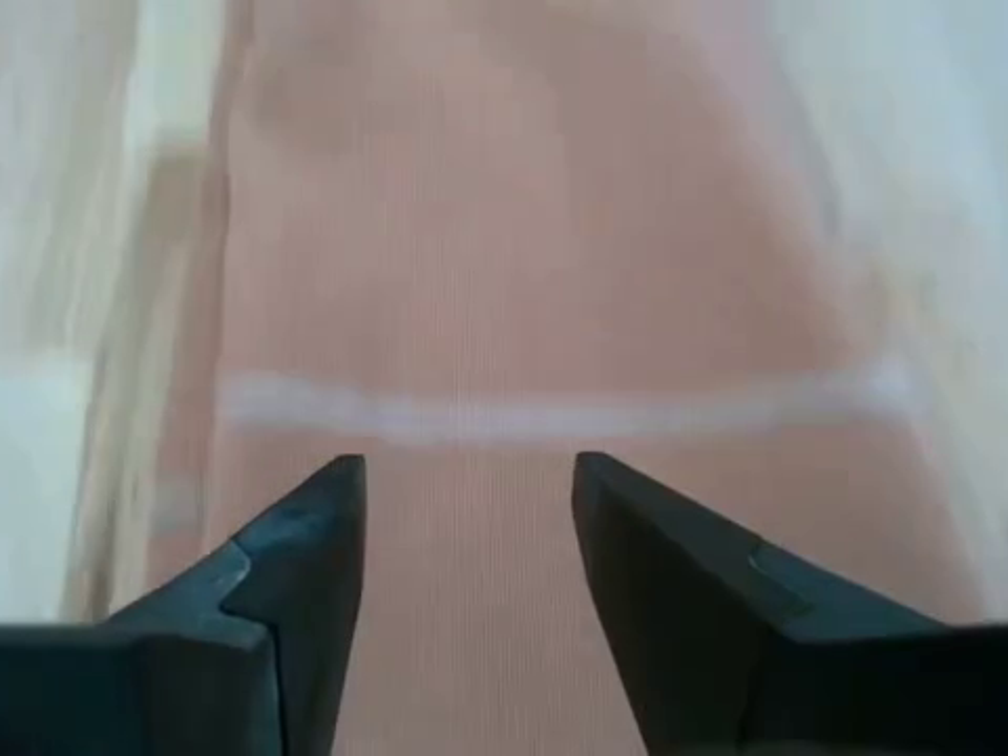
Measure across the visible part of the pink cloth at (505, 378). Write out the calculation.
Actual size ≈ 18.6 cm
Endpoints: (179, 378), (893, 378)
Size in pixels = 893 - 179 = 714 px
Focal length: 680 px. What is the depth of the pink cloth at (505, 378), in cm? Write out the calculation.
Distance from the camera = focal length * actual size / size in pixels = 680 * 18.6 / 714 = 17.7 cm
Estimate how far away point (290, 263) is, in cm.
19.0
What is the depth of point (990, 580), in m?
0.16
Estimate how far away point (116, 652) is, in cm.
3.4
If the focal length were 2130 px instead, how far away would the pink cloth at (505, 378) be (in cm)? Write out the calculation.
Distance from the camera = focal length * actual size / size in pixels = 2130 * 18.6 / 714 = 55.5 cm
